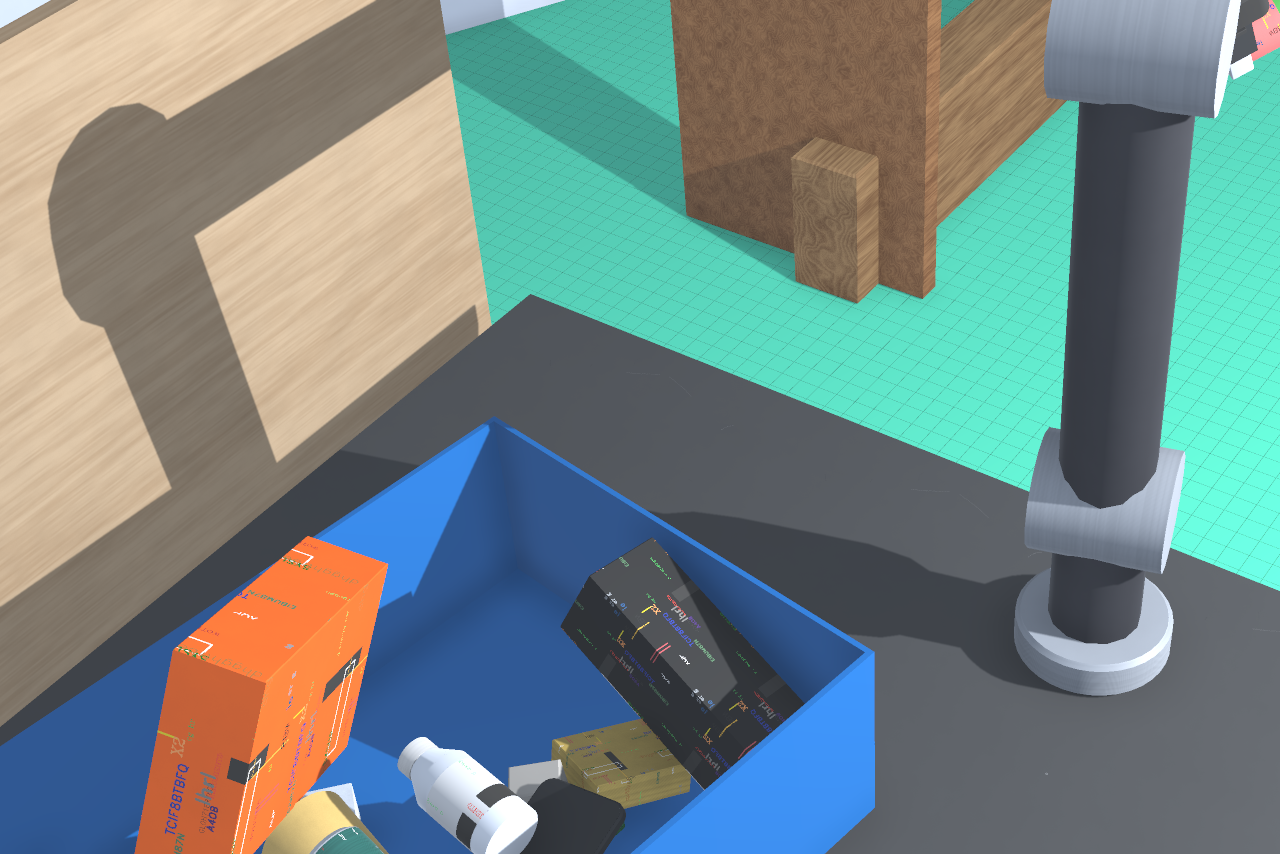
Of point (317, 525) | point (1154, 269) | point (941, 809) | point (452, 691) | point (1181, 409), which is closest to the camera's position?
point (1154, 269)

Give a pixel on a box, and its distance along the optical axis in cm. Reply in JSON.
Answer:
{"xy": [678, 661], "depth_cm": 143.9}

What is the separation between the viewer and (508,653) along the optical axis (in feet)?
5.400

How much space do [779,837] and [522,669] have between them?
0.312 meters

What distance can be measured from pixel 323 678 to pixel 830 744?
357mm

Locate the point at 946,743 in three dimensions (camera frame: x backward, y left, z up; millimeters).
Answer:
(-1541, -237, -245)

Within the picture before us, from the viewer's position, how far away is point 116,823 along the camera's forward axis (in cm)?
149.6

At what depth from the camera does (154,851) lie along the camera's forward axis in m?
1.312

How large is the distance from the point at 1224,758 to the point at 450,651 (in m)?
0.620

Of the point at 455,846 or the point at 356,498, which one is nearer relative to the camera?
the point at 455,846

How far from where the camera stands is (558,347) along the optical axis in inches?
77.21

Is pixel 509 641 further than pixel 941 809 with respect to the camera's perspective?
Yes

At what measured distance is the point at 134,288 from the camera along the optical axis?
1.688m

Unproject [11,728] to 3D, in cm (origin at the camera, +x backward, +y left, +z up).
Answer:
(-162.9, 51.4, -24.7)

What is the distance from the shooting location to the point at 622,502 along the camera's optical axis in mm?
1530

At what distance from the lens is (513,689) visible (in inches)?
63.58

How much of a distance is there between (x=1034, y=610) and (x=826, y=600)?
0.176 metres

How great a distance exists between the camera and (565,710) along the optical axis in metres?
1.593
